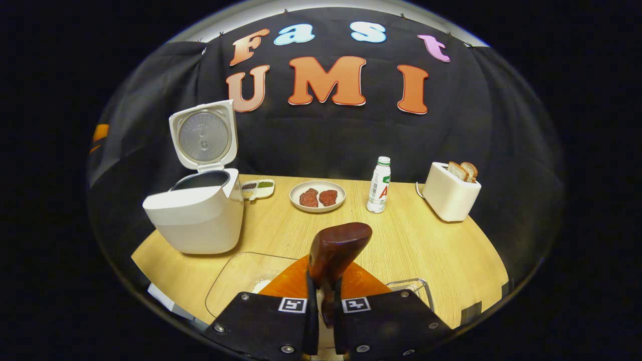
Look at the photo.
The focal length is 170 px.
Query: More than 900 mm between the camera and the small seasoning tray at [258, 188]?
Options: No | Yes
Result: No
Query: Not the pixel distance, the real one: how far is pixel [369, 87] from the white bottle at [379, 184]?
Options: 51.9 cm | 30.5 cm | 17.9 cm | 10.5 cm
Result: 51.9 cm
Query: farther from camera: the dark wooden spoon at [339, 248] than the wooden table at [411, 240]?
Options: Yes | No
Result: No
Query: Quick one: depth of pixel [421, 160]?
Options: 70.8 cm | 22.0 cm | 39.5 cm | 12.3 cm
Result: 70.8 cm
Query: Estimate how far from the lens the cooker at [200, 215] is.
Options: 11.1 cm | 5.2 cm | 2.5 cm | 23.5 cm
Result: 23.5 cm
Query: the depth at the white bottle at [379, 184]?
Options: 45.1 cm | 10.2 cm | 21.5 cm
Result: 45.1 cm
